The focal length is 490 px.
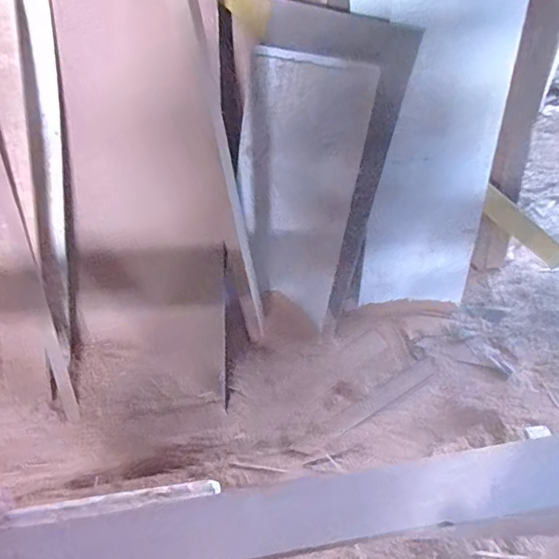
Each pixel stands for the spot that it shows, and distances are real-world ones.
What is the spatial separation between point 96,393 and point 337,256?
2.246 feet

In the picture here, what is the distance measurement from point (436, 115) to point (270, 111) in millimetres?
394

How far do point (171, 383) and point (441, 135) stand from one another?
891 mm

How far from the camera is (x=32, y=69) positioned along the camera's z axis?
1062 millimetres

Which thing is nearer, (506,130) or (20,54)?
(20,54)

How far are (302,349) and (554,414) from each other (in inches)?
25.61

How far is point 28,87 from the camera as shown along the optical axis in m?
1.067

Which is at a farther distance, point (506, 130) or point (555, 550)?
point (506, 130)

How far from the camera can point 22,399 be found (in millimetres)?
1164

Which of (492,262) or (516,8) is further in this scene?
(492,262)

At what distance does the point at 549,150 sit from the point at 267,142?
1172 millimetres

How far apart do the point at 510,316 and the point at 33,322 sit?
4.207 ft

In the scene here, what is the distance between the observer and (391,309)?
1.423 m

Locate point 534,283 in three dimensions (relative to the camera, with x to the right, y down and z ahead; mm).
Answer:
(761, 12, 1473)

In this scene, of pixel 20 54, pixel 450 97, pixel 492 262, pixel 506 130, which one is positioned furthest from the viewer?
pixel 492 262

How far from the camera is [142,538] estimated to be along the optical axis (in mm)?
466

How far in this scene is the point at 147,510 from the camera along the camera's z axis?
1.574ft

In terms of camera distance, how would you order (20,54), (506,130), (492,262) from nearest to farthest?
(20,54) → (506,130) → (492,262)

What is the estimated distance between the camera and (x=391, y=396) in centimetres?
129.6

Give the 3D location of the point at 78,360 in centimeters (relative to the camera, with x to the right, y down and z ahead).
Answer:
(-48.6, 19.5, 119.4)

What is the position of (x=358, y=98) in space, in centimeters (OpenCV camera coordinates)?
(17.6, -40.0, 109.1)

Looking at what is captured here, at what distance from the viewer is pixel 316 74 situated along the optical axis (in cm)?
108.4

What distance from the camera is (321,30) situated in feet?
3.630
